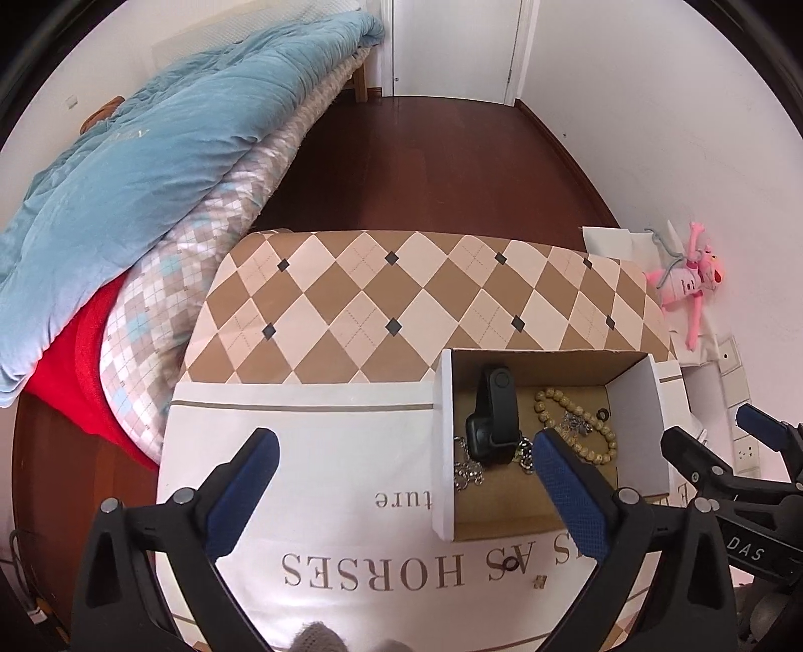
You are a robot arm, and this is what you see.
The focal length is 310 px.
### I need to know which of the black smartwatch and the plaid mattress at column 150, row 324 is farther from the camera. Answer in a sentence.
The plaid mattress is deeper.

